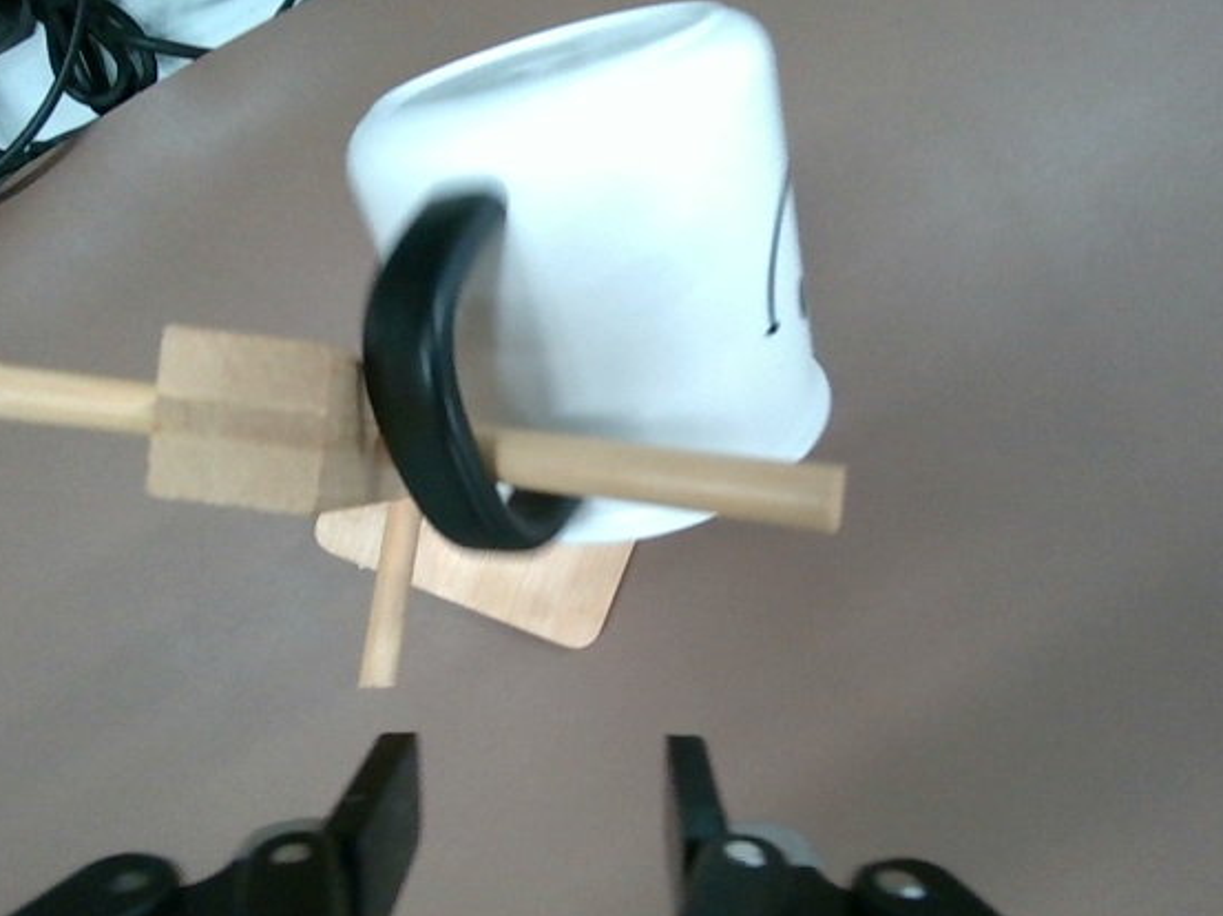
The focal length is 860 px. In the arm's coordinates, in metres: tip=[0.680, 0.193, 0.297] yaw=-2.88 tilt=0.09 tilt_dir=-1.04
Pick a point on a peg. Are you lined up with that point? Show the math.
Peg: at (717, 476)
Going straight down, the gripper lands at: (589, 602)
Offset right in the image ≈ 0.032 m
Offset up in the image ≈ 0.063 m
Image right, in the arm's axes = (cos(yaw), sin(yaw)) = (cos(-2.88), sin(-2.88)) = (-0.966, -0.259)
Image up, in the arm's axes = (-sin(yaw), cos(yaw)) = (0.259, -0.966)
Move = offset right × image right + offset up × image up = 0.032 × (-0.966, -0.259) + 0.063 × (0.259, -0.966) = (-0.015, -0.069) m
Goal = tip + move = (0.680, 0.193) + (-0.015, -0.069) = (0.665, 0.124) m
Distance to move = √((-0.015)² + (-0.069)²) = 0.071 m
Lined up (within 0.02 m)? 0.071 ≥ 0.02, so no
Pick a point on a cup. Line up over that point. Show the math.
Cup: at (609, 255)
Going straight down, the gripper lands at: (589, 602)
Offset right in the image ≈ 0.016 m
Offset up in the image ≈ 0.102 m
Image right, in the arm's axes = (cos(yaw), sin(yaw)) = (cos(-2.88), sin(-2.88)) = (-0.966, -0.259)
Image up, in the arm's axes = (-sin(yaw), cos(yaw)) = (0.259, -0.966)
Move = offset right × image right + offset up × image up = 0.016 × (-0.966, -0.259) + 0.102 × (0.259, -0.966) = (0.011, -0.103) m
Goal = tip + move = (0.680, 0.193) + (0.011, -0.103) = (0.691, 0.090) m
Distance to move = √(0.011² + (-0.103)²) = 0.104 m
Lined up before the move (within 0.02 m)? 0.104 ≥ 0.02, so no
